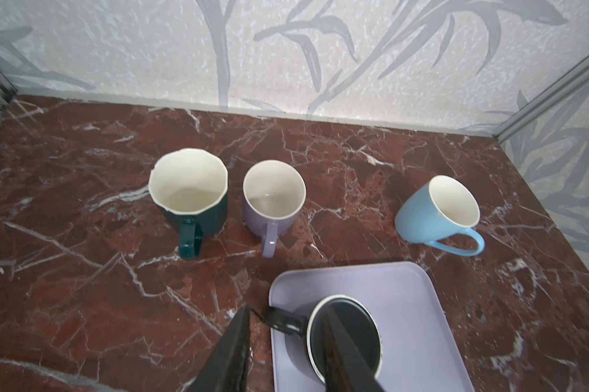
From which side of the photo should a sideways-moving cover start so that the dark green mug seen at (189, 173) stays visible longer than the blue mug seen at (440, 213), right or left?
A: right
B: left
=> A: right
Starting a slow downward pan at the top of the picture, which would a viewer see before the other: the blue mug seen at (440, 213) or the black mug seen at (300, 323)?
A: the blue mug
B: the black mug
=> A: the blue mug
To grab the dark green mug seen at (189, 173), should the operator jog the gripper to the left or right, as seen in the camera image?
A: left
B: right
=> A: left
Working leftmost-first in the camera view, which should be grasped before the other, the black mug seen at (300, 323) or the blue mug seen at (440, 213)?
A: the black mug
B: the blue mug
=> A: the black mug
